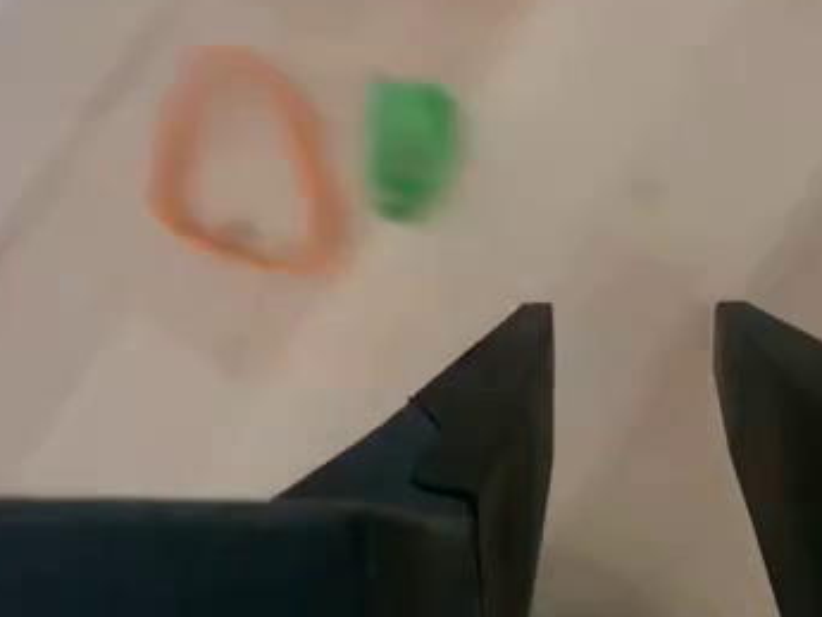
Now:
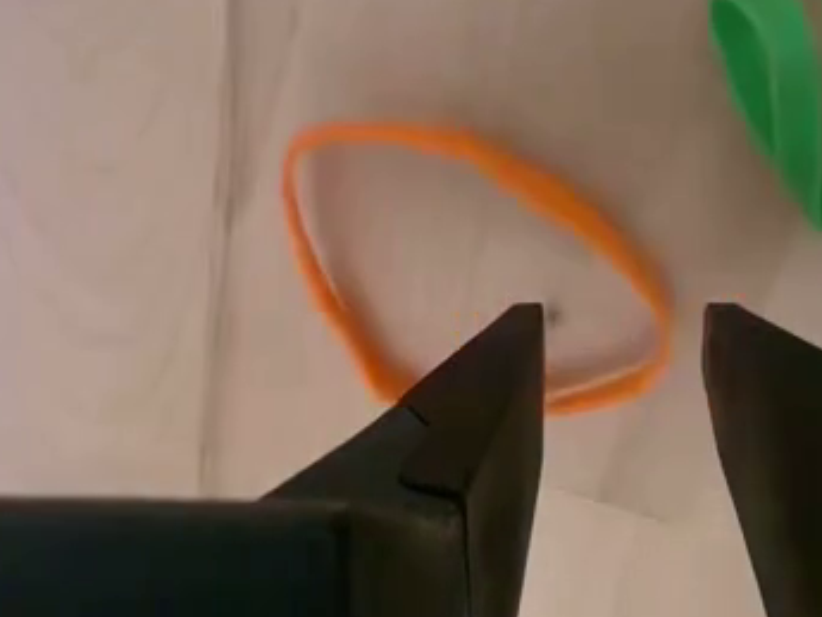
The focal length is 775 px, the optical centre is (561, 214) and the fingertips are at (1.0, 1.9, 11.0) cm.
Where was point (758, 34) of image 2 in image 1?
[380, 108]
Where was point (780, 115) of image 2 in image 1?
[383, 156]
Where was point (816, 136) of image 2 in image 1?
[399, 170]
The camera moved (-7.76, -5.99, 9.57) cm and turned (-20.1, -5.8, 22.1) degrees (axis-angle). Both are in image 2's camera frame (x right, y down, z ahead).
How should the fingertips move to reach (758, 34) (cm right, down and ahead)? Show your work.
Same point in image 1: (380, 108)
Lens distortion: small
Corrected for the turn = (380, 108) rotated by (20.1, 5.8, -22.1) degrees = (363, -111)
Shift in x = 363 - 758 = -395 px
Pixels from centre = 363 - 561 = -198 px
Depth = (focal length * move right - pixels from centre * move ahead) / shift = (775 * (-7.76) - (-198) * 9.57) / (-395) = (-6014 - (-1894.86)) / (-395) = -4119.14 / (-395) = 10.4 cm
Right of the camera = (x - centre x) * depth / focal length = (758 - 561) * 10.4 / 775 = 2.6 cm
Down from the camera = (y - centre y) * depth / focal length = (34 - 214) * 10.4 / 775 = -2.4 cm
Offset = (right, down, depth) - fingertips = (2.6, -2.4, 10.4) - (1.0, 1.9, 11.0) = (1.6, -4.3, -0.6) cm
Would the fingertips close on that exact spot? no
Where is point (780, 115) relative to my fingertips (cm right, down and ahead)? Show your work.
Same point in image 1: (383, 156)
Lens distortion: small
Corrected for the turn = (383, 156) rotated by (20.1, 5.8, -22.1) degrees = (389, -62)
Shift in x = 389 - 780 = -391 px
Pixels from centre = 389 - 561 = -172 px
Depth = (focal length * move right - pixels from centre * move ahead) / shift = (775 * (-7.76) - (-172) * 9.57) / (-391) = (-6014 - (-1646.04)) / (-391) = -4367.96 / (-391) = 11.2 cm
Right of the camera = (x - centre x) * depth / focal length = (780 - 561) * 11.2 / 775 = 3.2 cm
Down from the camera = (y - centre y) * depth / focal length = (115 - 214) * 11.2 / 775 = -1.4 cm
Offset = (right, down, depth) - fingertips = (3.2, -1.4, 11.2) - (1.0, 1.9, 11.0) = (2.2, -3.3, 0.2) cm
Would the fingertips close on that exact spot? no
